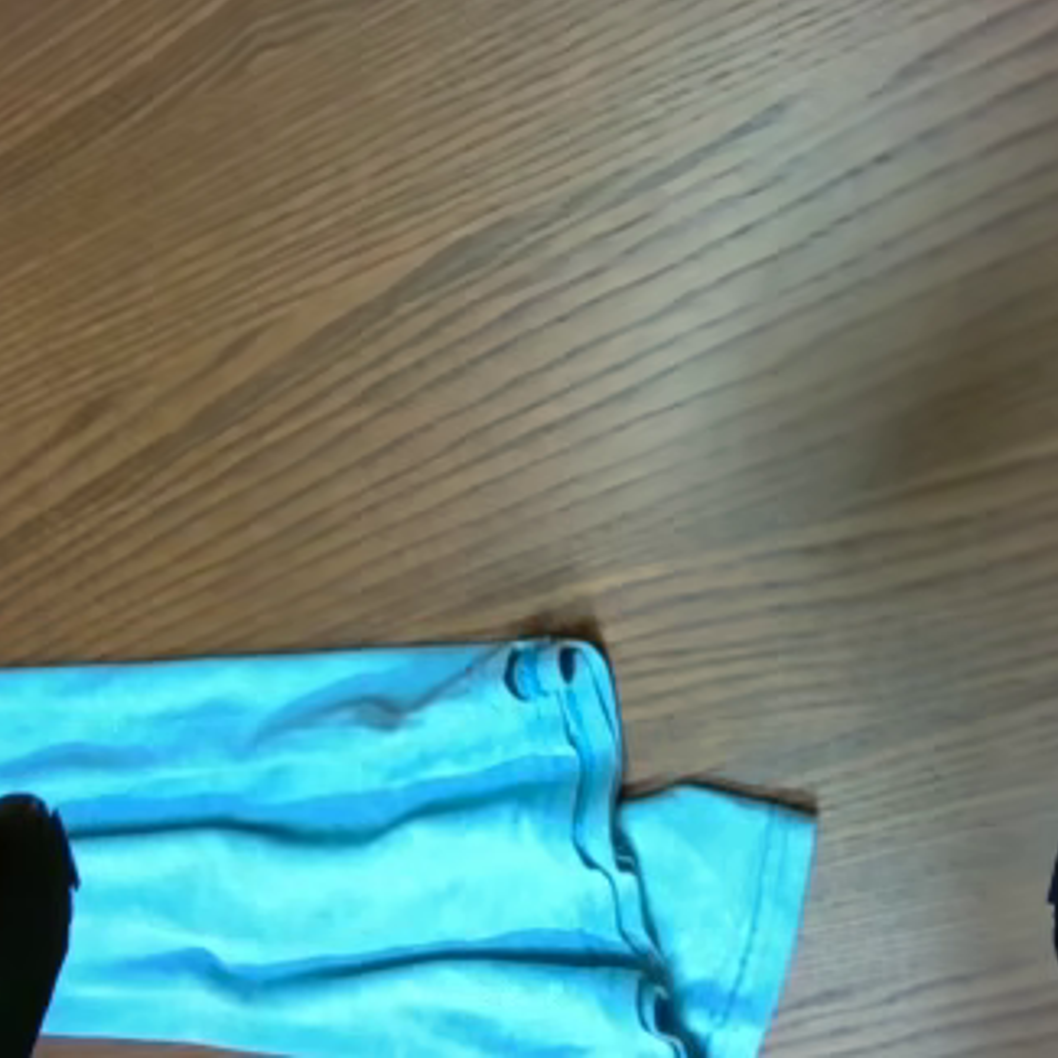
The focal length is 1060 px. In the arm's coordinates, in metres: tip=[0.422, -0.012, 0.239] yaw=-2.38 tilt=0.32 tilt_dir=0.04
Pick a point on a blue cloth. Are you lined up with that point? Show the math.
Blue cloth: at (379, 880)
Spot straight below the gripper: (760, 415)
Offset right in the picture ≈ -0.130 m
Offset up in the picture ≈ -0.177 m
Picture right, in the arm's axes = (cos(yaw), sin(yaw)) = (cos(-2.38), sin(-2.38)) = (-0.724, -0.690)
Picture up, in the arm's axes = (-sin(yaw), cos(yaw)) = (0.690, -0.724)
Move = offset right × picture right + offset up × picture up = -0.130 × (-0.724, -0.690) + (-0.177) × (0.690, -0.724) = (-0.028, 0.218) m
Goal = tip + move = (0.422, -0.012) + (-0.028, 0.218) = (0.394, 0.206) m
Distance to move = √((-0.028)² + 0.218²) = 0.220 m
Lined up (within 0.02 m)? 0.220 ≥ 0.02, so no
